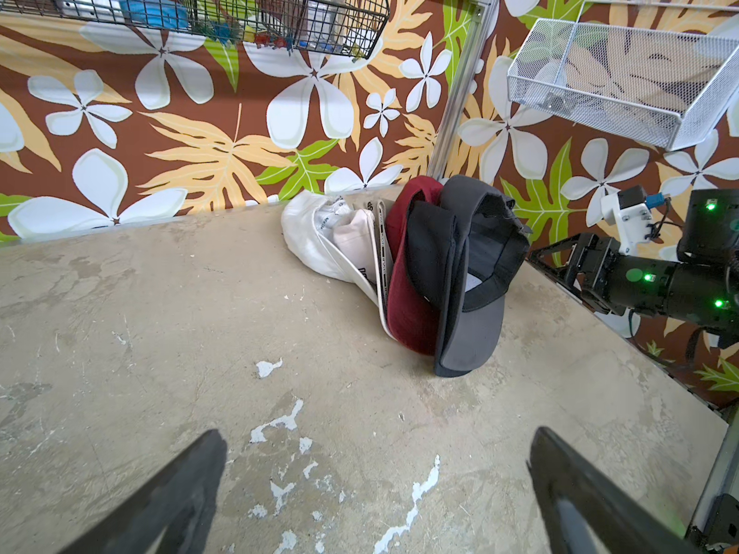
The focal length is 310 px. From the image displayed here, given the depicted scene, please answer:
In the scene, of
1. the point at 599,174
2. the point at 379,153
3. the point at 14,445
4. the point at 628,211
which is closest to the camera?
the point at 14,445

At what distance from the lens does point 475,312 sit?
424 mm

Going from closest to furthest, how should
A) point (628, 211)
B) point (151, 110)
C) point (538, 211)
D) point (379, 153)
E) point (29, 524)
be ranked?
point (29, 524) < point (628, 211) < point (151, 110) < point (538, 211) < point (379, 153)

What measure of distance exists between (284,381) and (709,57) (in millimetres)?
694

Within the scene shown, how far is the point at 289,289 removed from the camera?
475mm

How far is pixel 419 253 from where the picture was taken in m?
0.356

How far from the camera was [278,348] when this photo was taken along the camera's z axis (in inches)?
15.77

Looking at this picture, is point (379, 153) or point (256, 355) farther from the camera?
point (379, 153)

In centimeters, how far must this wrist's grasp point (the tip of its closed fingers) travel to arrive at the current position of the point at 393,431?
28.0

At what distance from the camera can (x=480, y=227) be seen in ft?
1.619

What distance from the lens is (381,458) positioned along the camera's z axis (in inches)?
12.95

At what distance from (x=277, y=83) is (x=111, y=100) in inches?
9.39

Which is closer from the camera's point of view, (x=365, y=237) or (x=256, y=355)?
(x=256, y=355)

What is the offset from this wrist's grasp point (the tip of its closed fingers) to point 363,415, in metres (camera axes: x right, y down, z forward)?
(-0.010, 0.099, 0.261)

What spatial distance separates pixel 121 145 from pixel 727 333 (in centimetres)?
77.3

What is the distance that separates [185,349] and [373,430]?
0.781ft

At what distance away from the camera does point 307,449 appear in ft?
1.060

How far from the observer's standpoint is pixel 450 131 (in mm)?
802

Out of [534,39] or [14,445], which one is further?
[534,39]

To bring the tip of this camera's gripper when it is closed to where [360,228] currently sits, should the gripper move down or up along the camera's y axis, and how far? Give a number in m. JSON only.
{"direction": "up", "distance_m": 0.111}

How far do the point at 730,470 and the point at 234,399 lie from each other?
2.025 ft

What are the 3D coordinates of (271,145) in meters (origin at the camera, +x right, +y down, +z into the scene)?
(-0.187, -0.237, 0.601)

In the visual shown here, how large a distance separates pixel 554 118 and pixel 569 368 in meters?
0.448

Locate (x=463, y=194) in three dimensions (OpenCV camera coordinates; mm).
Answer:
(110, -90, 356)

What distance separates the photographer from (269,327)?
16.56 inches

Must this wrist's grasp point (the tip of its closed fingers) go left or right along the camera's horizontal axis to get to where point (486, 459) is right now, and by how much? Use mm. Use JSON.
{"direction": "right", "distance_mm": 127}

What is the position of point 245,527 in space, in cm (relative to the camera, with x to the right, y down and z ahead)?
(-10.5, 20.1, 27.3)
